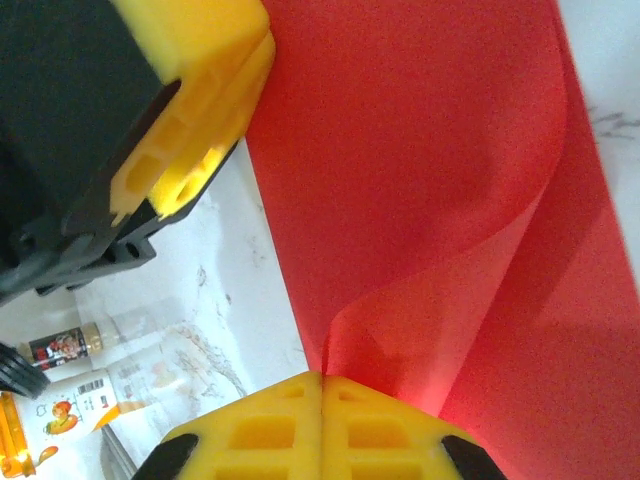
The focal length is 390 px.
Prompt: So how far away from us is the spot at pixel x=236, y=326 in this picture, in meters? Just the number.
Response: 0.179

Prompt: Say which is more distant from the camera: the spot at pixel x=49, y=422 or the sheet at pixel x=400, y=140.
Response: spot at pixel x=49, y=422

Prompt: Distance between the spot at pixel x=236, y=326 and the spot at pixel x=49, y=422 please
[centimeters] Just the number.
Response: 39.3

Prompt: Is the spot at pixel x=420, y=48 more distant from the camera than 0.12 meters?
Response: no

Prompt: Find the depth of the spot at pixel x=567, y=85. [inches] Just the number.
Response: 2.5

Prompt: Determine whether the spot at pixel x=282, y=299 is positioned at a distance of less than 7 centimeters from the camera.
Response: no

